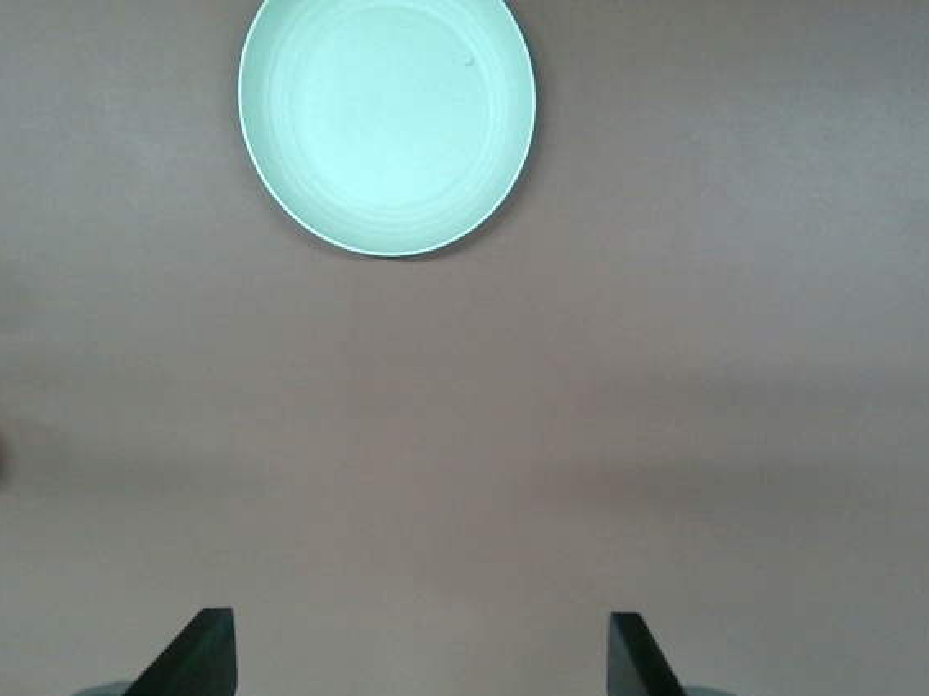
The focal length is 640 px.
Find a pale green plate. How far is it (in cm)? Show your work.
Position in the image: (387, 110)
Edges: (243, 128), (533, 128)
Size in pixels = 533 − 243 = 290 px
Actual size ≈ 22.5 cm
Depth = focal length × actual size ÷ size in pixels = 640 × 22.5 ÷ 290 = 49.7 cm
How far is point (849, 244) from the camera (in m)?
0.530
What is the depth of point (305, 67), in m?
0.492
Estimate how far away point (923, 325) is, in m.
0.546
